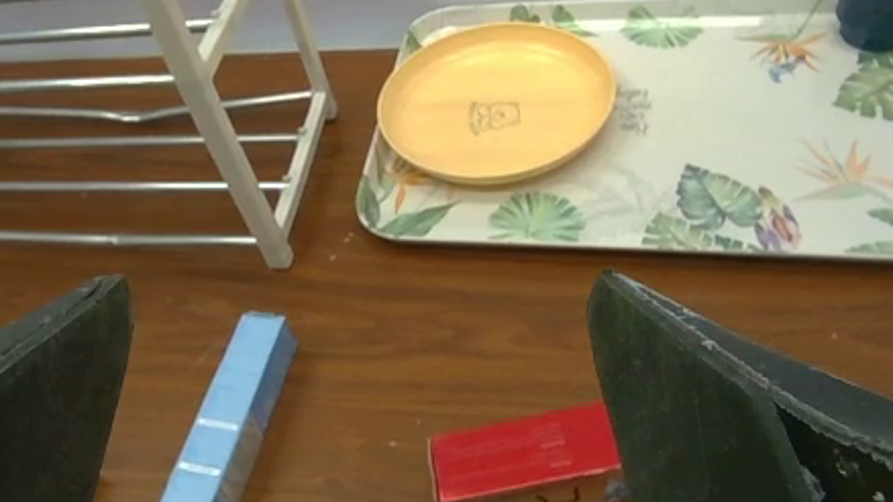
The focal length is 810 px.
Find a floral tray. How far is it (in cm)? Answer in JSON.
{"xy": [759, 135], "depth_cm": 62.2}
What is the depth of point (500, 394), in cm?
52.1
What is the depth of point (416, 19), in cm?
82.5
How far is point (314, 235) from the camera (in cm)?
64.9
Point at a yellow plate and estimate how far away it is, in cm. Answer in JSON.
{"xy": [492, 105], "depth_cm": 69.8}
